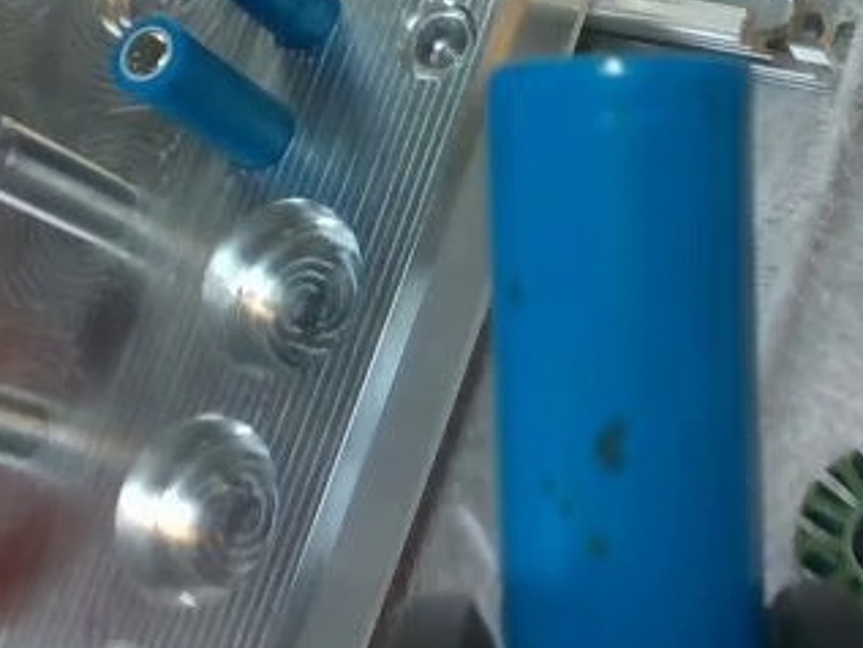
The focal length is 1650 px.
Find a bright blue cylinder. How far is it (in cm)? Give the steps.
Position in the image: (161, 66)
Endpoints: (183, 125), (225, 61)
Apparent span = sqrt((225 - 183)**2 + (125 - 61)**2) = 77 px
Physical span ~ 1.6 cm
Depth = focal length * physical span / apparent span = 1650 * 1.6 / 77 = 34.3 cm
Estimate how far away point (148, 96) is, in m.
0.33
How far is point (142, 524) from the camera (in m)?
0.35
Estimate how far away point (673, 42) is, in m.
0.39
